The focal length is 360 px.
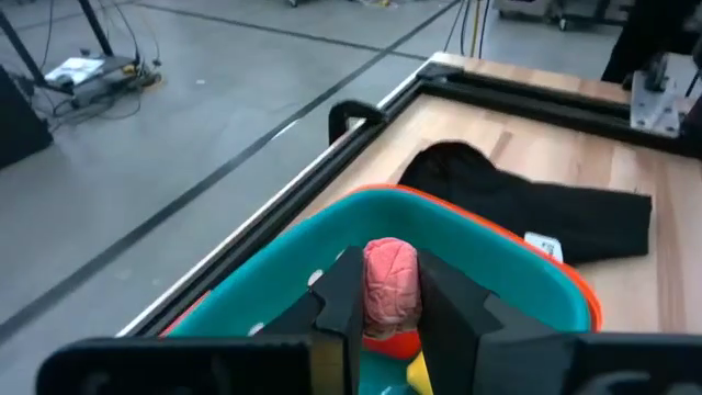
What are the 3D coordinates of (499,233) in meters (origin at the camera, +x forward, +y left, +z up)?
(0.222, -0.091, -0.020)

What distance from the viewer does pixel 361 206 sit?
0.24 metres

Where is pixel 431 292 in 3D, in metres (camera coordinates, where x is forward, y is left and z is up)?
(0.080, -0.017, -0.021)

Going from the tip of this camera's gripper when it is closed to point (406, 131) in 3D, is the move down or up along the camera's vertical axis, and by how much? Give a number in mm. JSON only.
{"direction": "up", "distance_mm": 111}

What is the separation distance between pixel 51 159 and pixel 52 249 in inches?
29.31

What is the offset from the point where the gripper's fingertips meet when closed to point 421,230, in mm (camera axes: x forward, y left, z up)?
(149, -39, -3)

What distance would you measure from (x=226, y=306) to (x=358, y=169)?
25.2 centimetres

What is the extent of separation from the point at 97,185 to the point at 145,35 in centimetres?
217.9

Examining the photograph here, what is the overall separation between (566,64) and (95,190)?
114.54 inches

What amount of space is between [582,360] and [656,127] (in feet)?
1.72

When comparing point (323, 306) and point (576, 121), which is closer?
point (323, 306)

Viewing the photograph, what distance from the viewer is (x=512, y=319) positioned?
6.4cm

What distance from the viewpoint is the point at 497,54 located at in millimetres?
2512

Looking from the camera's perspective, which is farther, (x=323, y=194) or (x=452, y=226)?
(x=323, y=194)

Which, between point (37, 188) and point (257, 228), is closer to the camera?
point (257, 228)

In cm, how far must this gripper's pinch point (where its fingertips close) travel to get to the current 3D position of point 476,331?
5.2

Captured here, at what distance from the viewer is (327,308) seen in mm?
67

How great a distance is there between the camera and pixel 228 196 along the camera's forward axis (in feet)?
5.41

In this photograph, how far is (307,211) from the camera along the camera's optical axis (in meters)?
0.36

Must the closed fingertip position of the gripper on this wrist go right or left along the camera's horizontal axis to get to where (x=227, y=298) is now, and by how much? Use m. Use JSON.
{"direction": "left", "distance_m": 0.078}

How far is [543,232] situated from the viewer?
1.002 feet

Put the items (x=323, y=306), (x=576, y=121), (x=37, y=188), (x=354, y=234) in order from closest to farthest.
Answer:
1. (x=323, y=306)
2. (x=354, y=234)
3. (x=576, y=121)
4. (x=37, y=188)

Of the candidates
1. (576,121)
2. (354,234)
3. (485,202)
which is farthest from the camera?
(576,121)

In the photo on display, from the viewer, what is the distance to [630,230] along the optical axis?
1.048 ft

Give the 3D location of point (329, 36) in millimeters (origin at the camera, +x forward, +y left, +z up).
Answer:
(3069, 212, 1423)

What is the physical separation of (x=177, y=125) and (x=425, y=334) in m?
2.36

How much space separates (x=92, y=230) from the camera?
1532 mm
